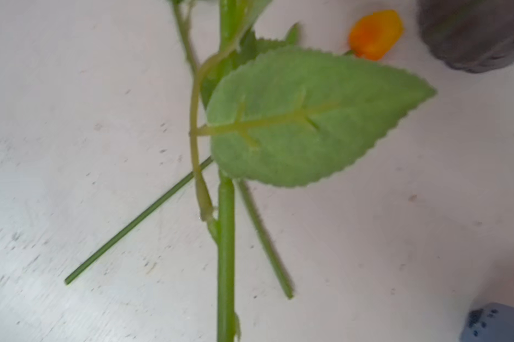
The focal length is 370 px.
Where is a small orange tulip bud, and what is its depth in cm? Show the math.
Location: (375, 33)
Opposite edges: (359, 19), (392, 48)
Apparent span = √((392 − 359)² + (48 − 19)²) = 44 px
Actual span ≈ 3.5 cm
Distance = focal length × actual span / apparent span = 370 × 3.5 / 44 = 29.4 cm
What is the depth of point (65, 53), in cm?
30.3
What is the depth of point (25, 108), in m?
0.297
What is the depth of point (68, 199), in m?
0.295
